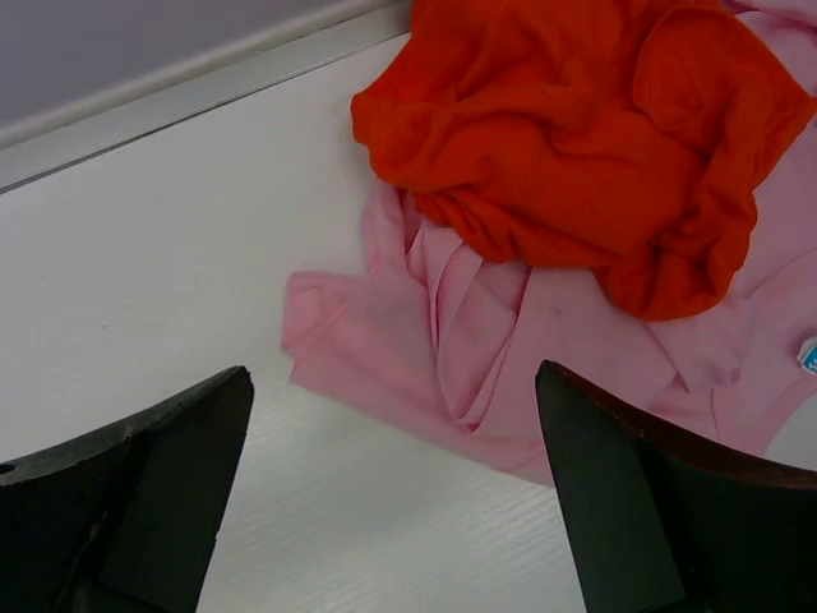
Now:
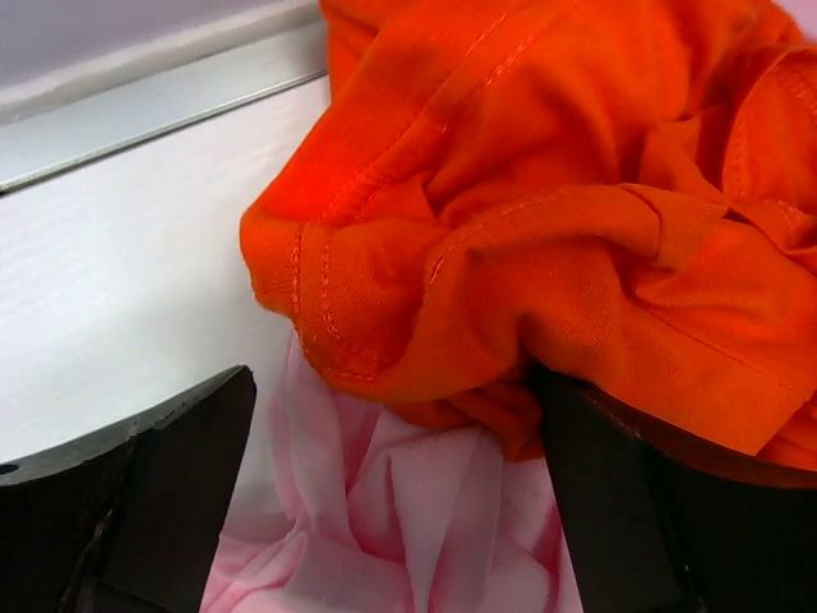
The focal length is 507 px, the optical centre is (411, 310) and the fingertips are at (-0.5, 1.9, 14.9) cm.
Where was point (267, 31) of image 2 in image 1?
[377, 6]
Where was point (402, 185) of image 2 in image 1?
[445, 90]
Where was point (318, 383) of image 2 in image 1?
[396, 197]
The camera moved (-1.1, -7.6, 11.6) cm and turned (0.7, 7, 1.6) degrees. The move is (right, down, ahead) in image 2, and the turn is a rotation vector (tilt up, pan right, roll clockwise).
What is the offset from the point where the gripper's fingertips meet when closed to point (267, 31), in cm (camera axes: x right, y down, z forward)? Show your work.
In image 1: (377, 6)
Lens distortion: small
Corrected for the turn = (377, 6) rotated by (-0.7, -7, -1.6) degrees = (306, 11)
Disparity in x = 306 - 267 = 39 px
Pixels from centre = 306 - 411 = -105 px
Depth = (focal length · move right - pixels from centre · move ahead) / disparity = (507 · (-1.1) - (-105) · 11.6) / 39 = (-557.7 - (-1218)) / 39 = 660.3 / 39 = 16.9 cm
Right of the camera ≈ -4.9 cm
Down from the camera ≈ -9.4 cm
Offset = (right, down, depth) - fingertips = (-4.9, -9.4, 16.9) - (-0.5, 1.9, 14.9) = (-4.4, -11.3, 2.0) cm
Between the fingers? no
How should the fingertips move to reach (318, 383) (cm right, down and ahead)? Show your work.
In image 1: (396, 197)
Lens distortion: small
Corrected for the turn = (396, 197) rotated by (-0.7, -7, -1.6) degrees = (330, 204)
Disparity in y = 204 - 383 = -179 px
Pixels from centre = 204 - 310 = -106 px
Depth = (focal length · move down - pixels from centre · move ahead) / disparity = (507 · (-7.6) - (-106) · 11.6) / (-179) = (-3853.2 - (-1229.6)) / (-179) = -2623.6 / (-179) = 14.7 cm
Right of the camera = (x - centre x) · depth / focal length = (318 - 411) · 14.7 / 507 = -2.7 cm
Down from the camera = (y - centre y) · depth / focal length = (383 - 310) · 14.7 / 507 = 2.1 cm
Offset = (right, down, depth) - fingertips = (-2.7, 2.1, 14.7) - (-0.5, 1.9, 14.9) = (-2.2, 0.2, -0.2) cm
Between the fingers? maybe
